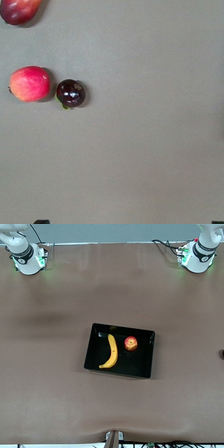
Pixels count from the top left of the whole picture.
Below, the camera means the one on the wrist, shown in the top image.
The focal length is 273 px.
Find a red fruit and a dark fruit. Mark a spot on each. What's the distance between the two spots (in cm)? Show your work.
Red fruit: pixel (29, 84), depth ≈ 55.2 cm
Dark fruit: pixel (70, 92), depth ≈ 56.5 cm
Offset across the image ≈ 8.2 cm
Depth offset = 56.5 - 55.2 = 1.3 cm
Straight-line distance = √(offset across the image² + depth offset²) = √(8.2² + 1.3²) = 8.3 cm
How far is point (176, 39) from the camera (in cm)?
59.2
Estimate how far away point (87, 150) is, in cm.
64.1
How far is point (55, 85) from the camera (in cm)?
61.4
